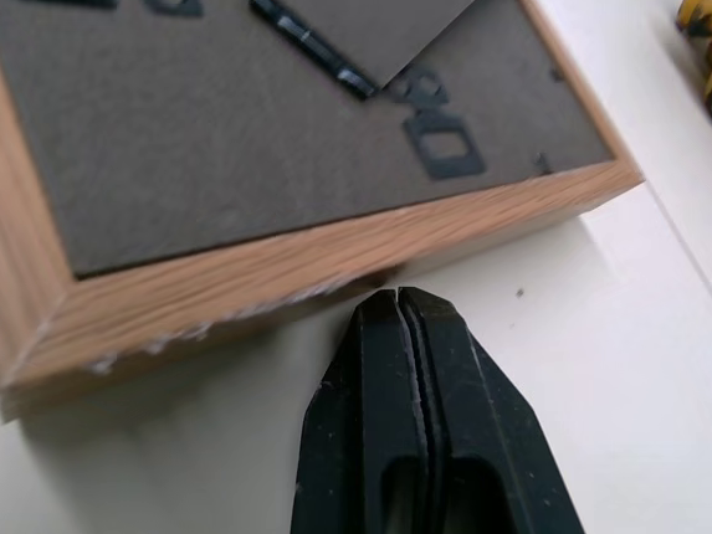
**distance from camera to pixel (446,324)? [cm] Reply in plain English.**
The camera sees pixel (446,324) at a depth of 7.7 cm.

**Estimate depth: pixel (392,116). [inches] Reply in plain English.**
The camera is separated from pixel (392,116) by 4.0 in.

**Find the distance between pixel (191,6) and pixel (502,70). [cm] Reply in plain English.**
Measured point to point, pixel (191,6) and pixel (502,70) are 9.0 cm apart.

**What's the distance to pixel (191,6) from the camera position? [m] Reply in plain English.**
In camera coordinates, pixel (191,6) has a depth of 0.083 m.

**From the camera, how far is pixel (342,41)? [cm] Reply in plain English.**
The distance from the camera to pixel (342,41) is 9.7 cm.

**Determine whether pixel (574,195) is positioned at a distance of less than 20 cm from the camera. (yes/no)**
Yes.

